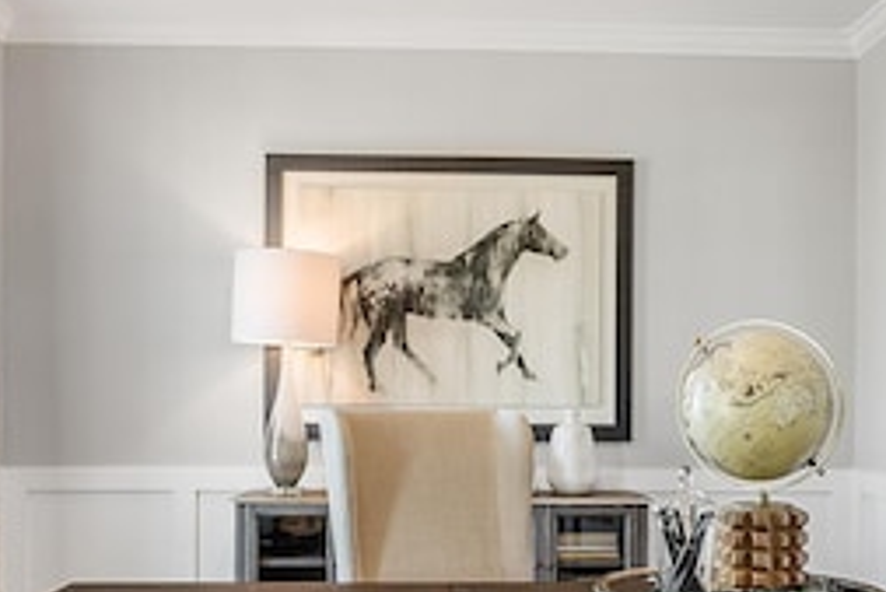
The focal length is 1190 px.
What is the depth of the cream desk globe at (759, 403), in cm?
196.5
